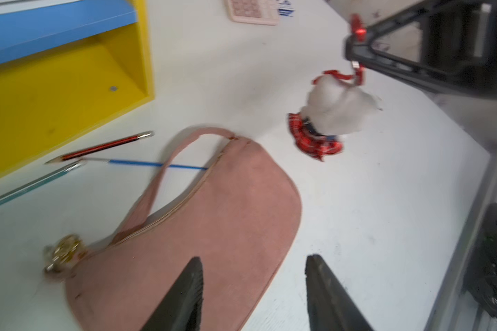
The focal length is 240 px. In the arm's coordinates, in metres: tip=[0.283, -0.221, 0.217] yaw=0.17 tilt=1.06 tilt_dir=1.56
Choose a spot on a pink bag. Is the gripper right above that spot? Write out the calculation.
Pink bag: at (232, 225)
Where the gripper would land: (199, 282)
Gap right in the picture ≈ 0.029 m
Gap up in the picture ≈ 0.055 m
Picture right, in the arm's axes = (cos(yaw), sin(yaw)) = (cos(0.17), sin(0.17)) = (0.986, 0.169)
Picture up, in the arm's axes = (-sin(yaw), cos(yaw)) = (-0.169, 0.986)
Move = gap right × picture right + gap up × picture up = 0.029 × (0.986, 0.169) + 0.055 × (-0.169, 0.986) = (0.019, 0.059) m
Goal = tip + move = (0.283, -0.221) + (0.019, 0.059) = (0.302, -0.162) m
Length of the move = √(0.019² + 0.059²) = 0.062 m
Lined up (within 0.02 m)? 0.062 ≥ 0.02, so no
